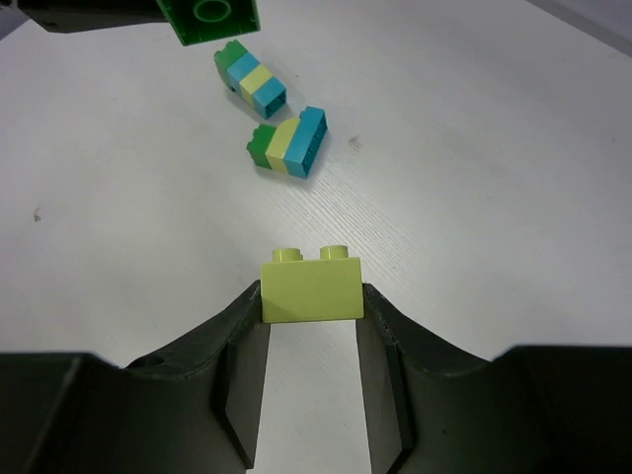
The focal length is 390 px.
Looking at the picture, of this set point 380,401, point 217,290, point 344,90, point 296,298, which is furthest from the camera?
point 344,90

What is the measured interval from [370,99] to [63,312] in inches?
14.97

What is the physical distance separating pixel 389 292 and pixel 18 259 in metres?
0.388

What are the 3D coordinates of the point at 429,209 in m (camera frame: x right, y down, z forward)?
(0.109, -0.024, 0.363)

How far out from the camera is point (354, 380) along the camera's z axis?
0.323m

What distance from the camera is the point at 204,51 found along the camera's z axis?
1.536 ft

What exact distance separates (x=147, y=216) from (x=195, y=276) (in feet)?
0.291

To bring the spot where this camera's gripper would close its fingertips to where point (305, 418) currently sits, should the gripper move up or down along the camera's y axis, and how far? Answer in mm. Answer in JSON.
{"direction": "down", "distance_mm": 130}

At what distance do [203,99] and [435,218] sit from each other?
290mm

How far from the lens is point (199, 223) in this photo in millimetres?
392

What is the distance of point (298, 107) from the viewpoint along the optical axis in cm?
42.1

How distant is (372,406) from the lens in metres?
0.102

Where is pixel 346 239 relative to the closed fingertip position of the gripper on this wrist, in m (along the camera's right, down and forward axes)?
(0.031, -0.017, 0.216)

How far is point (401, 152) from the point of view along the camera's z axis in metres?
0.386

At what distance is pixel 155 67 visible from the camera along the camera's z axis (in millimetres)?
472

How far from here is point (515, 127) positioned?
1.239 ft

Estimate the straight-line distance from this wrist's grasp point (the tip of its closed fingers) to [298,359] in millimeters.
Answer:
206

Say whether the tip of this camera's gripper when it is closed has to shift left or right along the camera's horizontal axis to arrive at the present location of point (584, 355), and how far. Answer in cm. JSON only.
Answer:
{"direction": "right", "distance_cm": 2.4}

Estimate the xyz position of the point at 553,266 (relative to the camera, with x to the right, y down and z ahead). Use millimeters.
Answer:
(207, 26, 330)

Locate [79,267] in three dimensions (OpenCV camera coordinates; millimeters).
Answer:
(-239, 32, 396)

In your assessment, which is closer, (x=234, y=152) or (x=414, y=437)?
(x=414, y=437)

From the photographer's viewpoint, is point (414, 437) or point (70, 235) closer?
point (414, 437)

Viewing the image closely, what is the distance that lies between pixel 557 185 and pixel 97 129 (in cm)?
49.4

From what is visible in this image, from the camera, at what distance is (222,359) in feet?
0.253

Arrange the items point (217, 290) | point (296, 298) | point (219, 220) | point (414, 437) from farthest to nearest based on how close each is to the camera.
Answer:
point (219, 220), point (217, 290), point (296, 298), point (414, 437)

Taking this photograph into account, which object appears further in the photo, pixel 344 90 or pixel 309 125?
pixel 344 90

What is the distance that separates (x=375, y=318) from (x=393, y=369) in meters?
0.031
